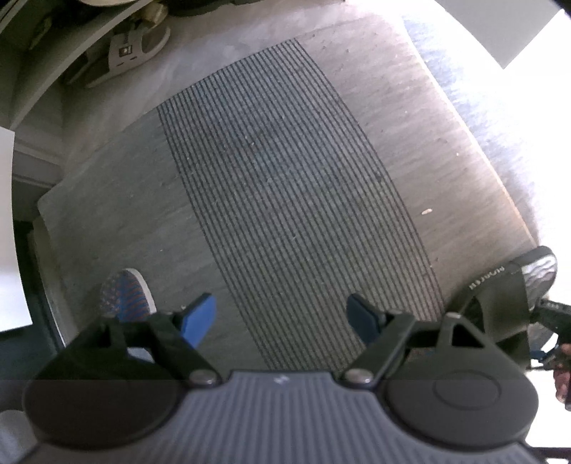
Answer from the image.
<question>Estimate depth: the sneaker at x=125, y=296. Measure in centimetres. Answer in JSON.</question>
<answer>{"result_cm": 37.6}</answer>
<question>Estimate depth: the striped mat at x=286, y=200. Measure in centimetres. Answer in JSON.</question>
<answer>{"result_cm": 41.3}</answer>
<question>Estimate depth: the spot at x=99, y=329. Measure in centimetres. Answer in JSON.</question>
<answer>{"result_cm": 7.4}</answer>
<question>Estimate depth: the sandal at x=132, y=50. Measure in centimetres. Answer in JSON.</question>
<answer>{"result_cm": 40.9}</answer>
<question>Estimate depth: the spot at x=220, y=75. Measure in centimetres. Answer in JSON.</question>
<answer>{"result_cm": 43.4}</answer>
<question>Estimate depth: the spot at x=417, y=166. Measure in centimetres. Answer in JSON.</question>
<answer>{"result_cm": 39.8}</answer>
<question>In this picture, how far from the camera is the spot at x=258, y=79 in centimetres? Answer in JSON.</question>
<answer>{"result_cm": 42.7}</answer>
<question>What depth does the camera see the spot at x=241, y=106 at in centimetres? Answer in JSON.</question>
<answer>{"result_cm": 42.6}</answer>
